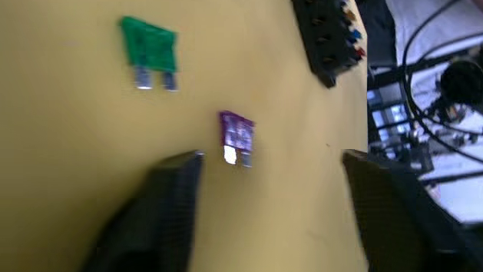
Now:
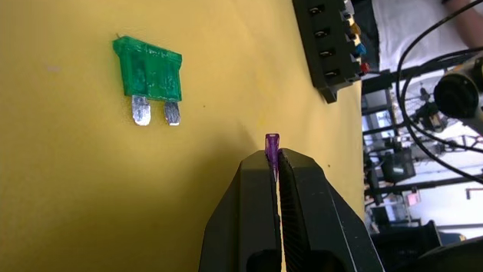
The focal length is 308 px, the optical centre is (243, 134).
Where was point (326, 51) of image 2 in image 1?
[322, 38]
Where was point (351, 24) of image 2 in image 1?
[346, 11]
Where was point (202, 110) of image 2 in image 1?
[196, 81]
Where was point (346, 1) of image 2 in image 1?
out of view
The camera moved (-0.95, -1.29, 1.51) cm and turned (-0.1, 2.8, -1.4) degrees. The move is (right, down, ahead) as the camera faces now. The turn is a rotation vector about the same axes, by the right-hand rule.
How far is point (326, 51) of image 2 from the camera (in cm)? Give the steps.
In image 1: (322, 38)
Lens distortion: small
Corrected for the turn = (322, 38) rotated by (0.1, -2.8, 1.4) degrees = (308, 40)
Disparity in x = 308 − 326 = -18 px
Pixels from centre = 308 − 243 = 65 px
Depth = (focal length × move right − pixels from centre × move ahead) / disparity = (308 × (-0.95) − 65 × 1.51) / (-18) = (-292.6 − 98.15) / (-18) = -390.75 / (-18) = 21.7 cm
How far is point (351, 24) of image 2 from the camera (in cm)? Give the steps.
In image 1: (346, 11)
Lens distortion: small
Corrected for the turn = (346, 11) rotated by (0.1, -2.8, 1.4) degrees = (333, 15)
Disparity in x = 333 − 351 = -18 px
Pixels from centre = 333 − 243 = 90 px
Depth = (focal length × move right − pixels from centre × move ahead) / disparity = (308 × (-0.95) − 90 × 1.51) / (-18) = (-292.6 − 135.9) / (-18) = -428.5 / (-18) = 23.8 cm
